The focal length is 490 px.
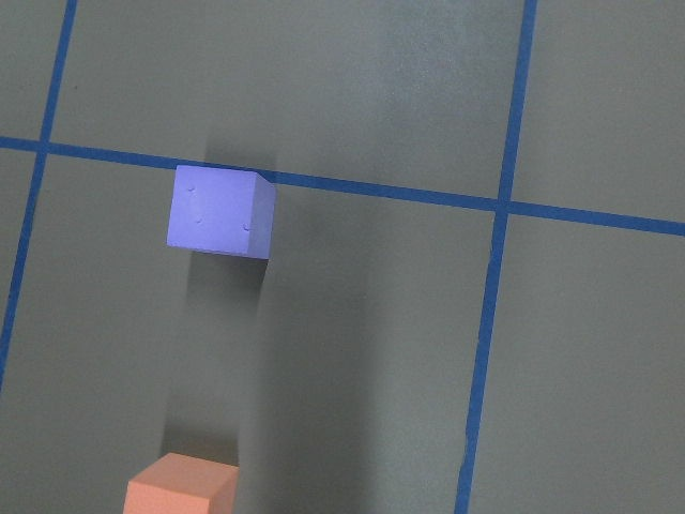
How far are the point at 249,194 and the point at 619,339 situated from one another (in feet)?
0.98

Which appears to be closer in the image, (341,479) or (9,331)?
(341,479)

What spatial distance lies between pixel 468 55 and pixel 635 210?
0.594 feet

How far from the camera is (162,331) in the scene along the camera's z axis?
41.6cm

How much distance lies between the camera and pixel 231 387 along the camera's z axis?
406mm

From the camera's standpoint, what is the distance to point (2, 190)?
441mm

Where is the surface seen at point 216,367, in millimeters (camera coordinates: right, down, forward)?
(-104, 93, 408)

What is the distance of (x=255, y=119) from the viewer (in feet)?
1.38

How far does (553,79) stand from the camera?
0.40 m

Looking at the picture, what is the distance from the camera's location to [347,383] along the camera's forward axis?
0.40 metres

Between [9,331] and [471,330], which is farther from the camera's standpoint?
[9,331]

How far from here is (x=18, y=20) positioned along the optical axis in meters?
0.45

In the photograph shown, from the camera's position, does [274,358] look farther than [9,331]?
No

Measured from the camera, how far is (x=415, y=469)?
386mm

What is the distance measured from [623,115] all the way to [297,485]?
392 millimetres

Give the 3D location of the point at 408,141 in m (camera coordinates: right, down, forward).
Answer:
(0.054, -0.093, 0.406)

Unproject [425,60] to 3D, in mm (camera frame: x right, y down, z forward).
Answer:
(69, -161, 409)

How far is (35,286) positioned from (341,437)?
0.968 feet

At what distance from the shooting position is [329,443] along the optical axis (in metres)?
0.39

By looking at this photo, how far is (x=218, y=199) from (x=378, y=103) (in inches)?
6.16

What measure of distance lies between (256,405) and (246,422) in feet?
0.05
